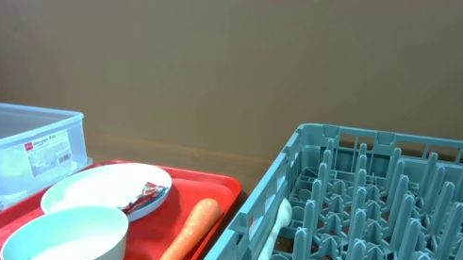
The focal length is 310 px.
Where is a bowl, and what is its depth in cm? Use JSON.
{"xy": [76, 235], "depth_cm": 37.6}
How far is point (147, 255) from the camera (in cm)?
37.1
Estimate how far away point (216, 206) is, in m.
0.422
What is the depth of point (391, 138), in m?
0.528
